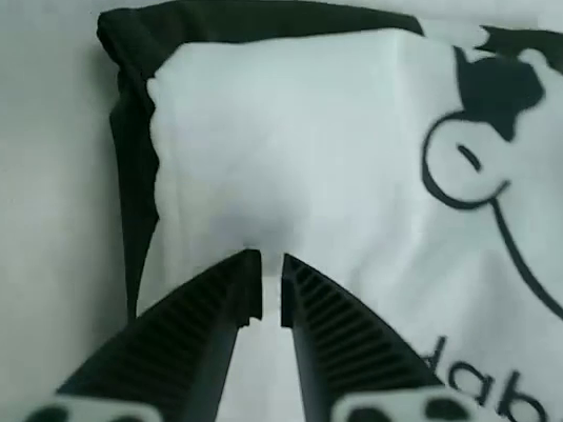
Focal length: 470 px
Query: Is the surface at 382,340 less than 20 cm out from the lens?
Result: yep
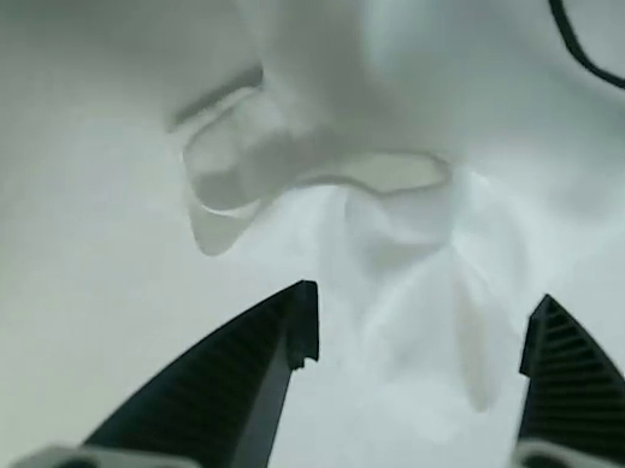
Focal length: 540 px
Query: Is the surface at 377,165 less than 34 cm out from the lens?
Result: yep
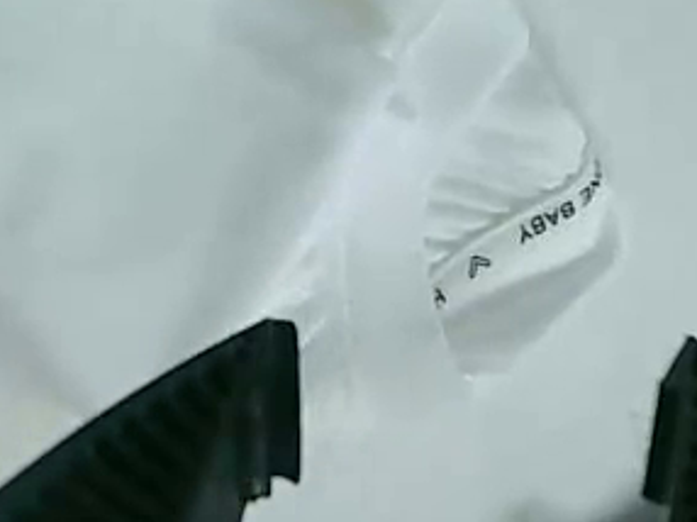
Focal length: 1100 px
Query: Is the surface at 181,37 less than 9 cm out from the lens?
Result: nope
